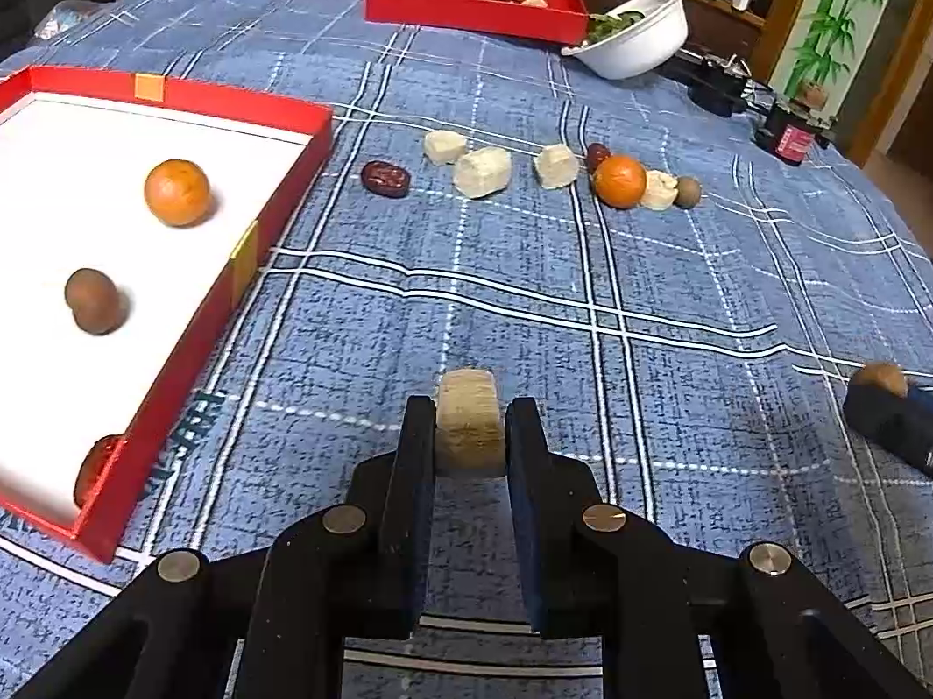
the orange at (620, 180) → the red date at (386, 178) length (inches): 6
the tipped white bowl range from camera (inches): 18
viewer distance to the pale beige chunk (inches): 4
closest between the red date and the brown ball: brown ball
